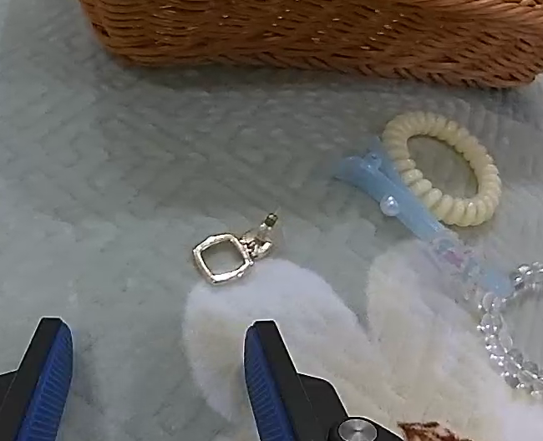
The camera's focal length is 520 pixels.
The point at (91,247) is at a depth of 0.141 m.
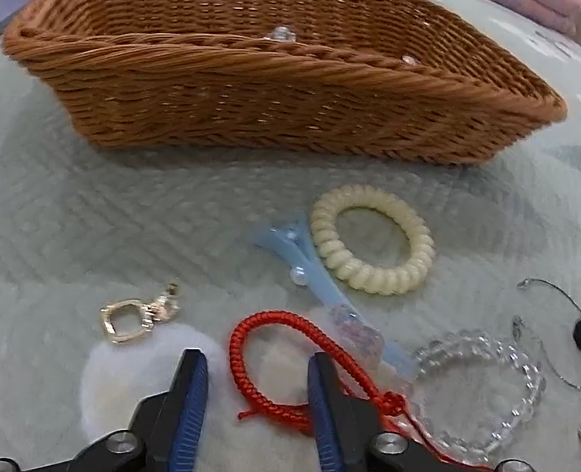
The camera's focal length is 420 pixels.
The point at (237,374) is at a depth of 0.122 m.
